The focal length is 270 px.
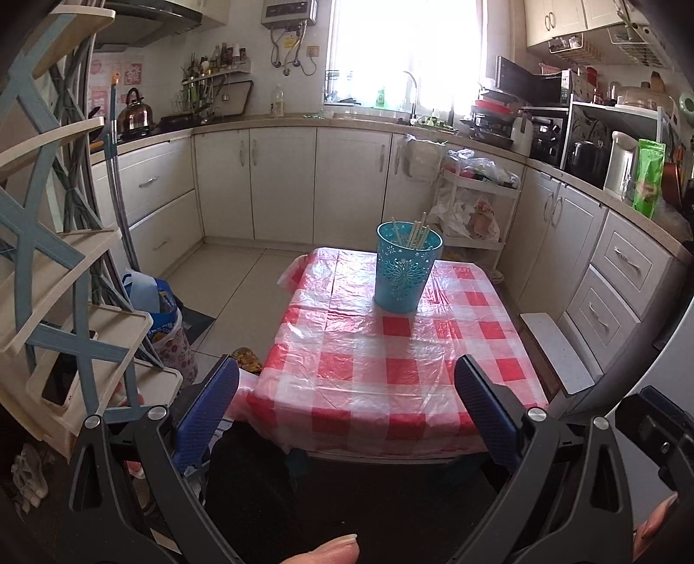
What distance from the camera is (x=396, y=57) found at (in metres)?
1.346

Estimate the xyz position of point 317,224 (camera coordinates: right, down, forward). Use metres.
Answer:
(-0.155, -0.325, 1.479)

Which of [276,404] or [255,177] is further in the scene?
[255,177]

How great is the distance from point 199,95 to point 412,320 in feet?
6.594

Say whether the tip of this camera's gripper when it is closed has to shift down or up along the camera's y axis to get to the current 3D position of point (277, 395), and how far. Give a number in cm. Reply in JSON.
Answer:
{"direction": "down", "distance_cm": 13.2}

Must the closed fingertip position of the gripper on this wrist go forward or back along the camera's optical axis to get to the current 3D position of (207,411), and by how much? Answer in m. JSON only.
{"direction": "back", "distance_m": 0.050}

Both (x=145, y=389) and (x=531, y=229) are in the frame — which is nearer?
(x=145, y=389)

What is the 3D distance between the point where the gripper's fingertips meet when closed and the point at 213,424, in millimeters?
72

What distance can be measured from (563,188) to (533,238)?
32.4 centimetres

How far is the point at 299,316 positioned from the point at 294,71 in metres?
1.765

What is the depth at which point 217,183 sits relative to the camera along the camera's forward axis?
4.506ft

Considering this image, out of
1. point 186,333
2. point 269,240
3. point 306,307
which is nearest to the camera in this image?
point 306,307

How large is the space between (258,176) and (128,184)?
71.6 cm

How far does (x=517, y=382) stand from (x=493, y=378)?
0.173 ft

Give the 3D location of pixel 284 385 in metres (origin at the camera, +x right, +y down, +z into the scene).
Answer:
(-0.092, 0.156, 0.377)

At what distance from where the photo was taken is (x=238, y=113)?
1.469 metres

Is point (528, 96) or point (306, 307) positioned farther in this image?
point (528, 96)

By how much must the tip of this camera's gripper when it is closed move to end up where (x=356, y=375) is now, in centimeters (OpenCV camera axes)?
(1.8, 11.5, 28.2)

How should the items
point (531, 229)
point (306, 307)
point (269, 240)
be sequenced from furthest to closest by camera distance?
point (269, 240)
point (531, 229)
point (306, 307)

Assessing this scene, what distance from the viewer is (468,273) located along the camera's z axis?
70.5 cm

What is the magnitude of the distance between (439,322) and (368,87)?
1.718 metres

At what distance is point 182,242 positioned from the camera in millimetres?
1358

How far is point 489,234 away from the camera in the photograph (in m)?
1.173

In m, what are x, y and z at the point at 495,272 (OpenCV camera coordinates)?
(0.787, -0.050, 1.247)

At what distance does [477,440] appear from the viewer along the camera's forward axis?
35.5cm

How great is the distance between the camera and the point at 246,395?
0.372 metres

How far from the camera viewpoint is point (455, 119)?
146.7cm
